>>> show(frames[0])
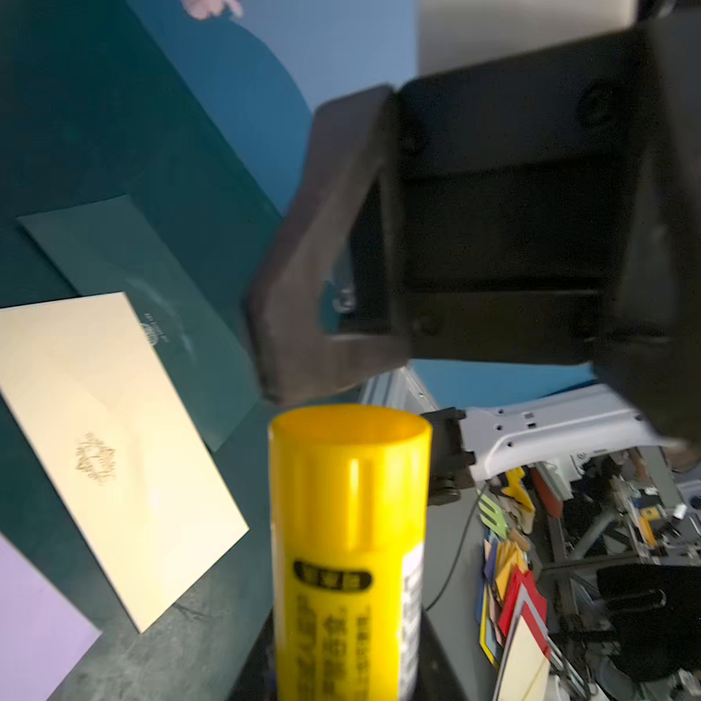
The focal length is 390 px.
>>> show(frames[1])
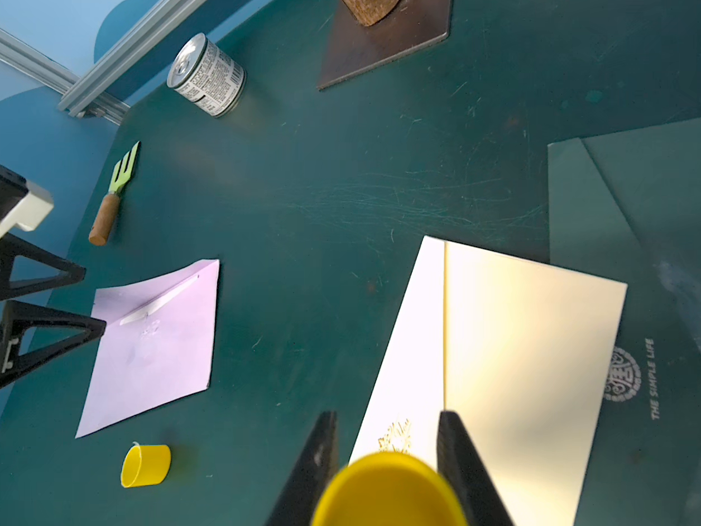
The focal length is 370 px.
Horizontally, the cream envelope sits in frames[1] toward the right.
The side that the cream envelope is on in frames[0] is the left.
